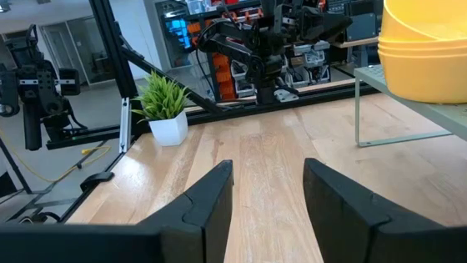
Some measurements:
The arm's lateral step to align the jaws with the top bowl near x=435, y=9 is 19.2 centimetres to the right.
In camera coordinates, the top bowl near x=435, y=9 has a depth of 27.8 centimetres.
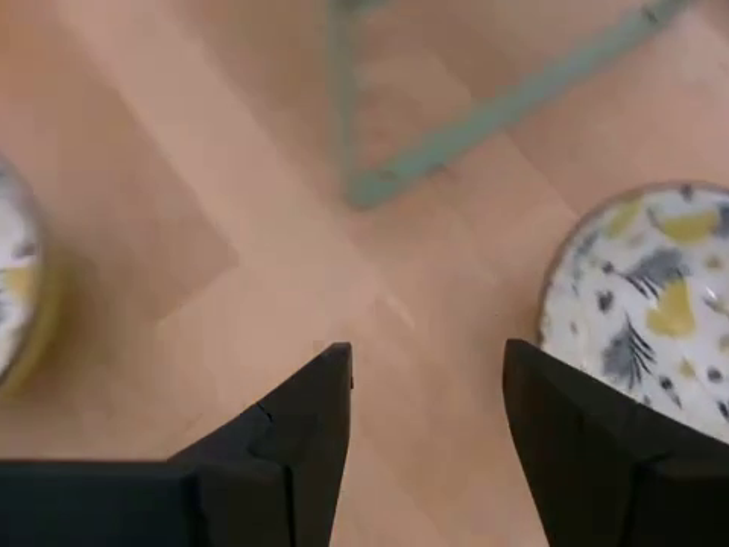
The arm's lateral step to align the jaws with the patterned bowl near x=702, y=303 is 14.0 centimetres to the right.
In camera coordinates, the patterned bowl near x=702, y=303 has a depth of 22.7 centimetres.
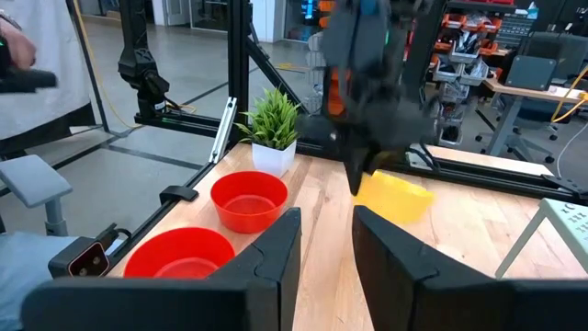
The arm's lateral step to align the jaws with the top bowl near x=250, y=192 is 9.0 centimetres to the left.
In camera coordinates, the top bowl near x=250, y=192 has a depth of 52.0 centimetres.
